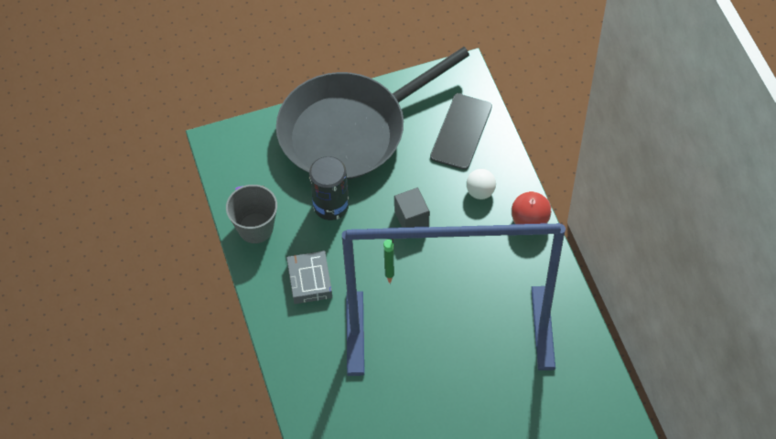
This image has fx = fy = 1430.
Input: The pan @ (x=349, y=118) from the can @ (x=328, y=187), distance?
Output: 0.8 feet
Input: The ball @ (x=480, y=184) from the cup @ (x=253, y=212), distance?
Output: 1.4 feet
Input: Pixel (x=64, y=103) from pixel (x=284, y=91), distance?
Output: 1.9 feet
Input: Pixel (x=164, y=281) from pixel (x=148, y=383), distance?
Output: 0.9 feet
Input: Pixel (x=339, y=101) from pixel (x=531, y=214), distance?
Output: 1.5 feet
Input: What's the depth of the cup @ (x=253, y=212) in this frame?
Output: 8.7 feet
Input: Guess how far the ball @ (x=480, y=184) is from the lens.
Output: 8.6 feet
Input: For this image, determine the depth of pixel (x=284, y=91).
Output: 12.6 feet
